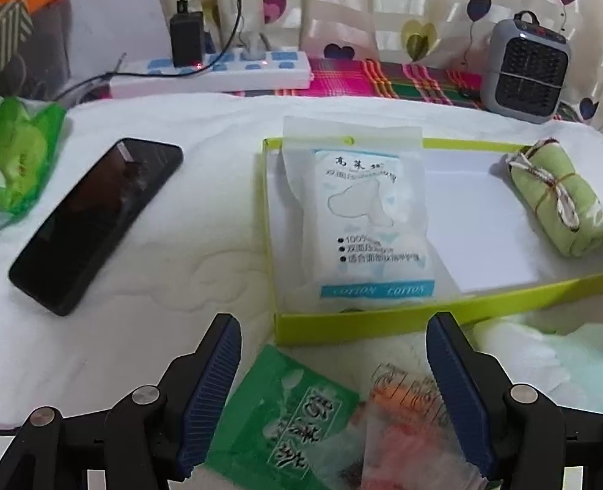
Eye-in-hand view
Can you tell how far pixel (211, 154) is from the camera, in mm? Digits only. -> 311
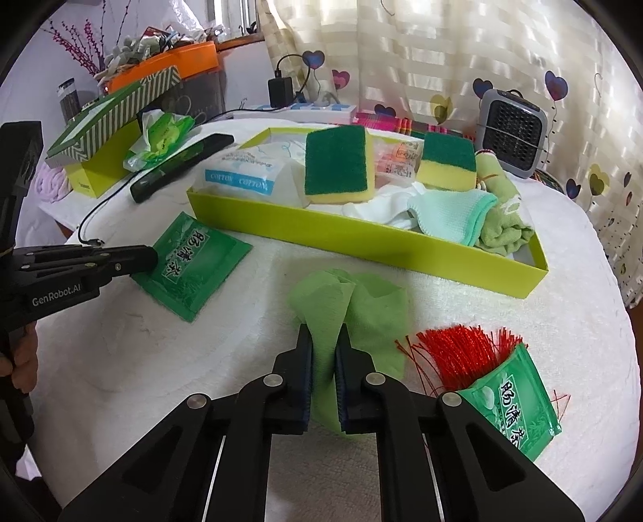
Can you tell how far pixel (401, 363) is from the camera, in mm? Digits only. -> 119
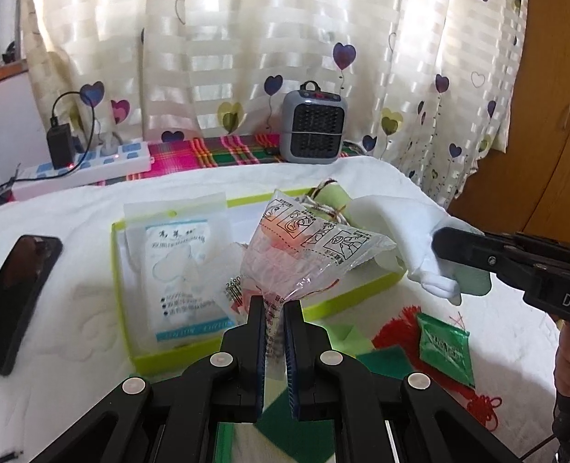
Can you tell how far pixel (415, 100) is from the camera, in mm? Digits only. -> 670
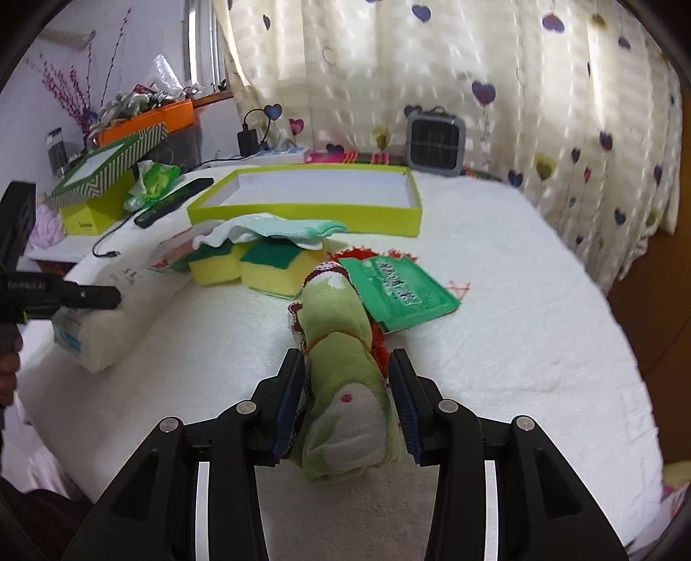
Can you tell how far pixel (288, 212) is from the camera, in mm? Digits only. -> 273
